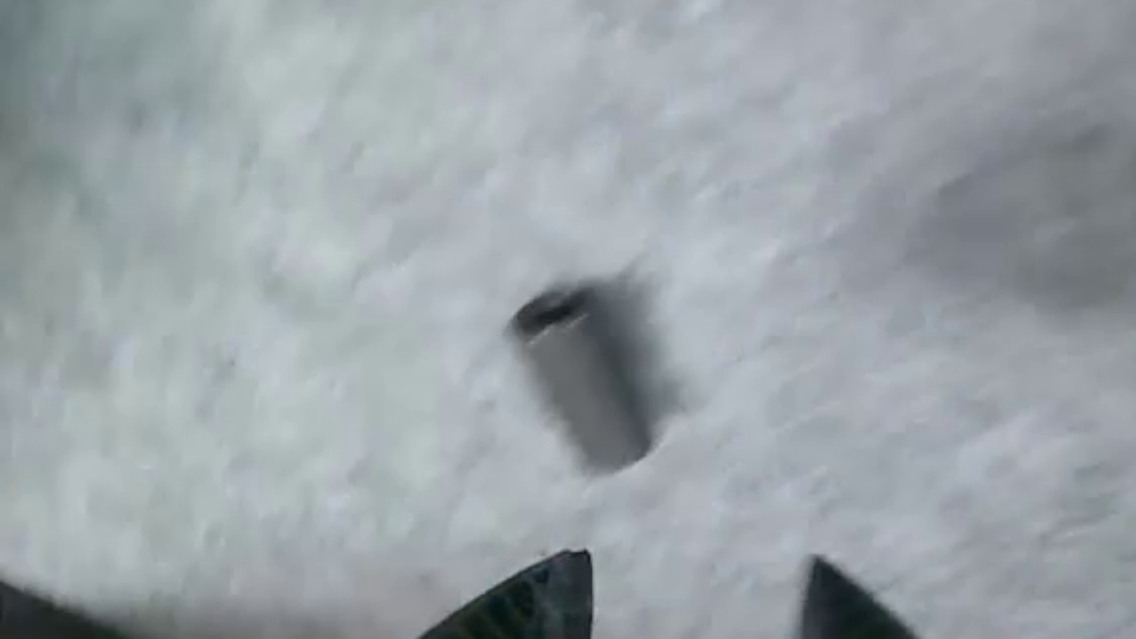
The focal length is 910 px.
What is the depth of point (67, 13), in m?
0.153
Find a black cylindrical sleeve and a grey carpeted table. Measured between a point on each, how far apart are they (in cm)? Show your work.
Black cylindrical sleeve: pixel (585, 375), depth ~ 16.9 cm
Grey carpeted table: pixel (971, 132), depth ~ 15.4 cm
Difference across the image ~ 7.7 cm
Depth difference = 16.9 - 15.4 = 1.5 cm
Total distance = sqrt(difference across the image**2 + depth difference**2) = sqrt(7.7**2 + 1.5**2) = 7.8 cm
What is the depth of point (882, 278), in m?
0.170
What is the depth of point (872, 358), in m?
0.180
